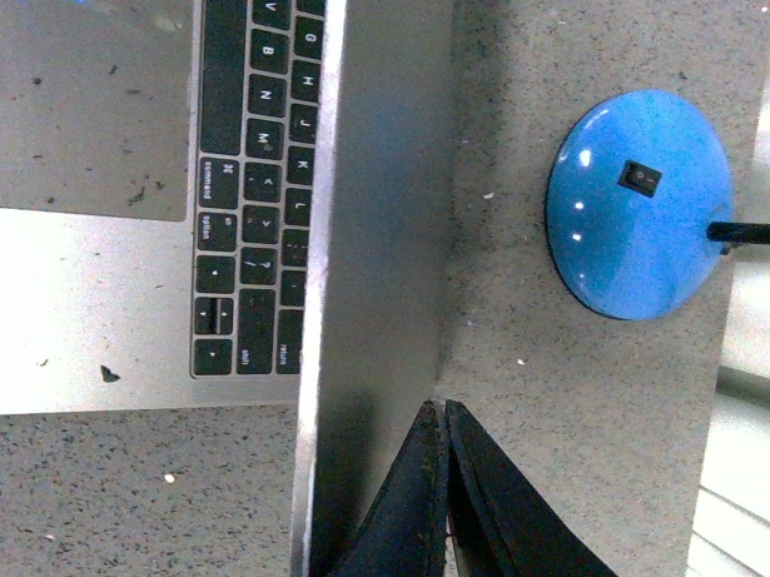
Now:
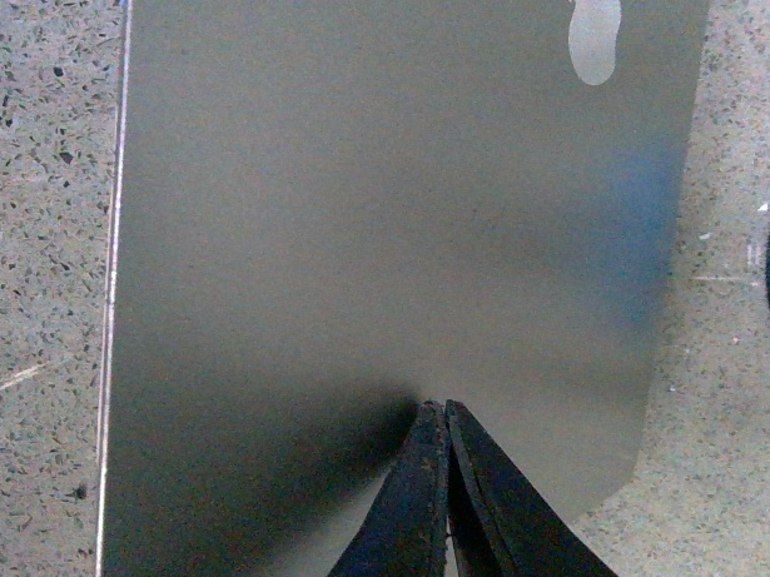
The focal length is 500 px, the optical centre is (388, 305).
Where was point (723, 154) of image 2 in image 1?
[499, 127]
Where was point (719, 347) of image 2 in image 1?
[508, 288]
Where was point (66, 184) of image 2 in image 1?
out of view
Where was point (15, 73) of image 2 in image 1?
out of view
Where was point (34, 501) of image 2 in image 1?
out of view
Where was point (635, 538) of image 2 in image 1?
hidden
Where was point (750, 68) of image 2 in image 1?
[517, 56]
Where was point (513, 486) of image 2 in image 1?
on the gripper
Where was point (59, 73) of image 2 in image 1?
out of view
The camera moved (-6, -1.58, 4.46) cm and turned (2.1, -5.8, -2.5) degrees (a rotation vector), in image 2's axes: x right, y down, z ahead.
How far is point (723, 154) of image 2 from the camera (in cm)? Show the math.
In image 1: (499, 127)
Lens distortion: small
Corrected for the turn = (499, 127) rotated by (-2.1, 5.8, 2.5) degrees = (559, 149)
Disparity in x = 559 − 723 = -164 px
Pixels from centre = 559 − 388 = 171 px
Depth = (focal length × move right − pixels from centre × move ahead) / disparity = (500 × (-6) − 171 × 4.46) / (-164) = (-3000 − 762.66) / (-164) = -3762.66 / (-164) = 22.9 cm
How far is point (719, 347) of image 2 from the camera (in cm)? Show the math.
In image 1: (508, 288)
Lens distortion: small
Corrected for the turn = (508, 288) rotated by (-2.1, 5.8, 2.5) degrees = (563, 313)
Disparity in x = 563 − 719 = -156 px
Pixels from centre = 563 − 388 = 175 px
Depth = (focal length × move right − pixels from centre × move ahead) / disparity = (500 × (-6) − 175 × 4.46) / (-156) = (-3000 − 780.5) / (-156) = -3780.5 / (-156) = 24.2 cm
